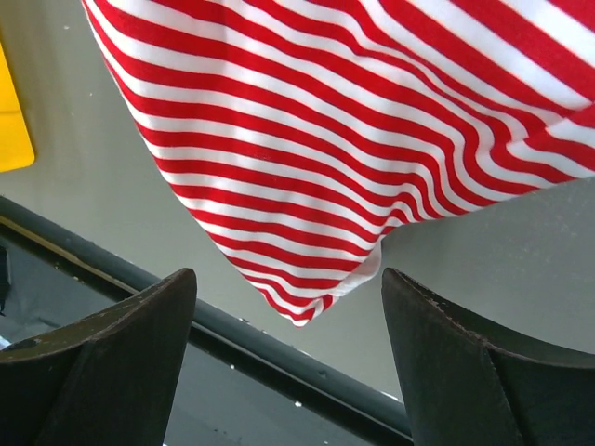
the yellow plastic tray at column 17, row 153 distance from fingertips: 229mm
